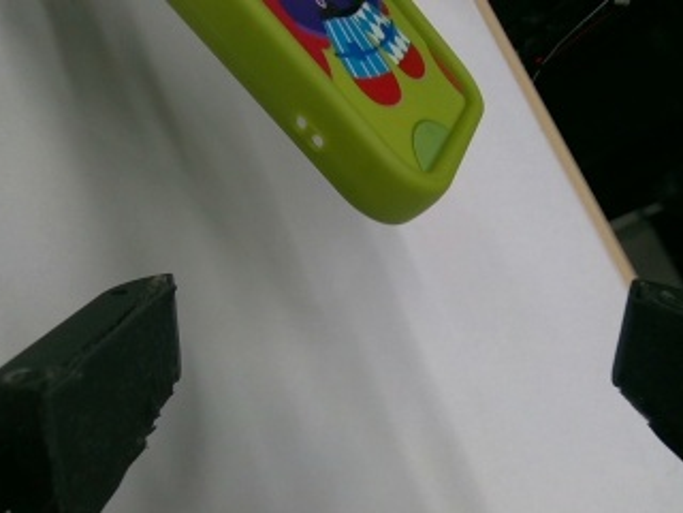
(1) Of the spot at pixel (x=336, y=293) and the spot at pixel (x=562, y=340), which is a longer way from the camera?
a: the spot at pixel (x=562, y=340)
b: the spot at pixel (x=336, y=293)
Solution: a
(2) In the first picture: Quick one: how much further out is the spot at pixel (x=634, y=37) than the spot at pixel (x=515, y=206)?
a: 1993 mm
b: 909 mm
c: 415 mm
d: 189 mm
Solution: b
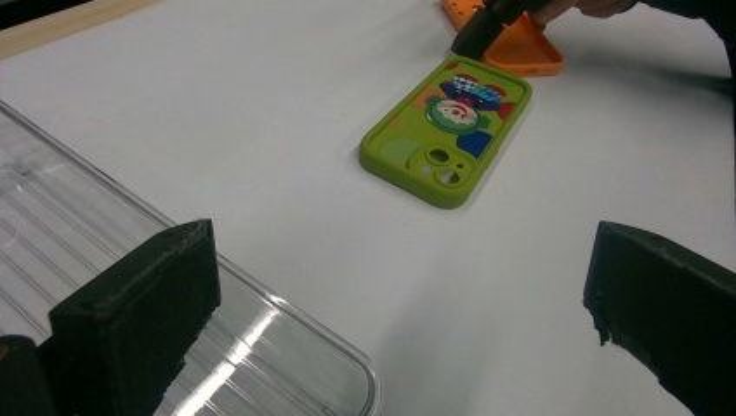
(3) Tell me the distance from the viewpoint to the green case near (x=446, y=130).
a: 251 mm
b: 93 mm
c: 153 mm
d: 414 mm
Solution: a
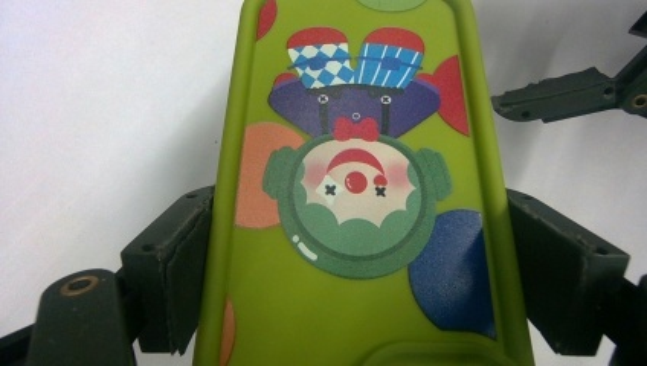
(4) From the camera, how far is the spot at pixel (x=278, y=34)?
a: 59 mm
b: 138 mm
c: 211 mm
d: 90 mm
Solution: d
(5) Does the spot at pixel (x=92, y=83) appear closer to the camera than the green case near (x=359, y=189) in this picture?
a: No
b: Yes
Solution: a
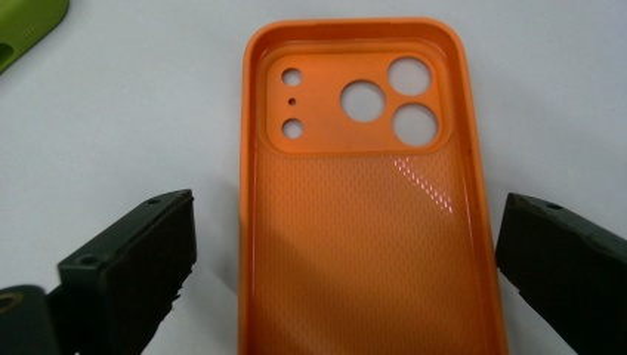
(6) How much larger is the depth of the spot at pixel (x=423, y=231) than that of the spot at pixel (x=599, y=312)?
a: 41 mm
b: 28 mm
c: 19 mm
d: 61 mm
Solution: a
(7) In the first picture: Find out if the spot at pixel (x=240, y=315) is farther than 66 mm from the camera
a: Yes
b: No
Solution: a
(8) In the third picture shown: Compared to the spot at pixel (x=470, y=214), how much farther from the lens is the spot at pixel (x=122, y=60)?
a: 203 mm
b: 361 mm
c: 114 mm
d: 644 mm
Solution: c
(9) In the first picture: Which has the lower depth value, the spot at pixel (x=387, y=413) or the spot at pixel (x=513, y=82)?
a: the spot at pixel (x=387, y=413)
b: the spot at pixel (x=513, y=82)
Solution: a
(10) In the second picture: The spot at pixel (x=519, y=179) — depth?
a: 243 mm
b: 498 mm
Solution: a
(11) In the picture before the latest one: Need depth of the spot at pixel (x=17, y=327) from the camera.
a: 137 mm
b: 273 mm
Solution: a
